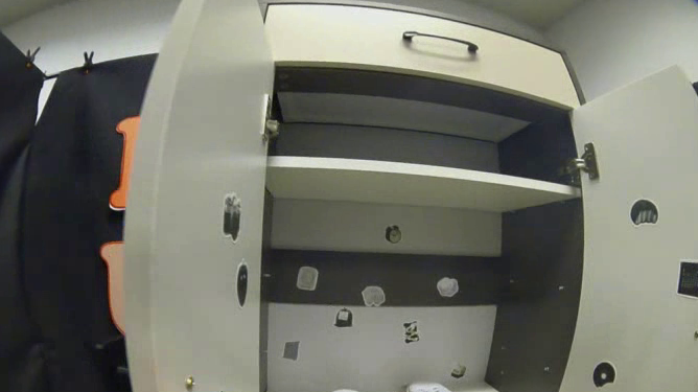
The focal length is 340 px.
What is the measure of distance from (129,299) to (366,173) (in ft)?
1.22

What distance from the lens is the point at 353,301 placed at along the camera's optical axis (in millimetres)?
632

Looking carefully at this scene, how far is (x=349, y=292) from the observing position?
636mm

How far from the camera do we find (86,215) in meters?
0.71

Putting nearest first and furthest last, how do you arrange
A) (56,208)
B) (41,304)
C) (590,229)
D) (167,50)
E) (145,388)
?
(145,388), (167,50), (590,229), (41,304), (56,208)

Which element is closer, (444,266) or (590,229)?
(590,229)

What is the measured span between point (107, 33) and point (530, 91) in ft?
5.06

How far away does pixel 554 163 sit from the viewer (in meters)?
0.55

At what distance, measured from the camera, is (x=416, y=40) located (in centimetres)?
47.5

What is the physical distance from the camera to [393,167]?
45.1 cm

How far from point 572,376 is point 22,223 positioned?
126.9 cm

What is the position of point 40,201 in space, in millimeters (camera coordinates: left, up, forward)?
(844, 36, 636)

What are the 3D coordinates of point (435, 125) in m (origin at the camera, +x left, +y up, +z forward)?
(-0.189, 0.178, 0.706)

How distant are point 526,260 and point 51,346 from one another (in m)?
1.18

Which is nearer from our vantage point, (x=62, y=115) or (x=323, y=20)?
(x=323, y=20)

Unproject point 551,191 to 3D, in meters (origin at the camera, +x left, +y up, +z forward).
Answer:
(-0.331, 0.023, 0.478)

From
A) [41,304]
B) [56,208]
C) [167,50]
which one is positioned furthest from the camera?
[56,208]

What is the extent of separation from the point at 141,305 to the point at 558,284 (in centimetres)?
60.1

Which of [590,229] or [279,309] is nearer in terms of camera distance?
[590,229]

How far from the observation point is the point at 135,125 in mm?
830

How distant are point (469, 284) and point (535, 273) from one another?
160 millimetres

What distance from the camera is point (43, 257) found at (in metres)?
0.60

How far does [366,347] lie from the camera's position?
61.2cm
